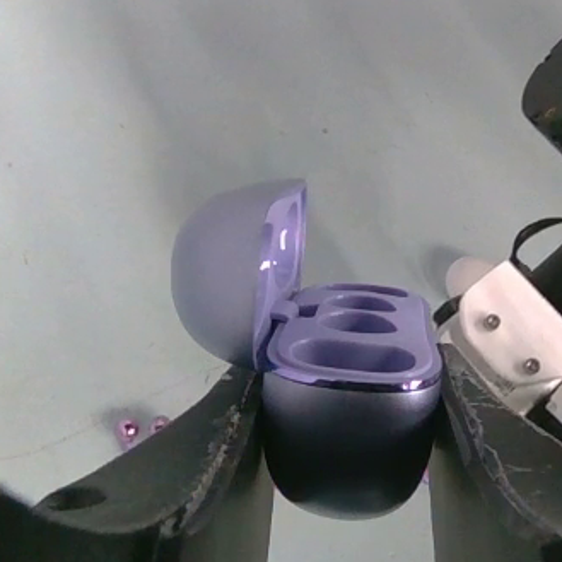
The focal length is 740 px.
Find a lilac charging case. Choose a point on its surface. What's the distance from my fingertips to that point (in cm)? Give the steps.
Where the fingertips would meet: pixel (357, 360), depth: about 14.9 cm
Lilac charging case: pixel (337, 340), depth: about 11.4 cm
Ahead = object depth - fingertip depth = 11.4 - 14.9 = -3.5 cm
Right of the fingertips: about -0.3 cm
Down from the fingertips: about -0.7 cm
Straight-line distance = sqrt(ahead^2 + right^2 + down^2) = sqrt((-3.5)^2 + (-0.3)^2 + (-0.7)^2) = 3.6 cm
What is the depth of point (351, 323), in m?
0.125
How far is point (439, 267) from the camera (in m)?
0.522
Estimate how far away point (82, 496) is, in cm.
7.5
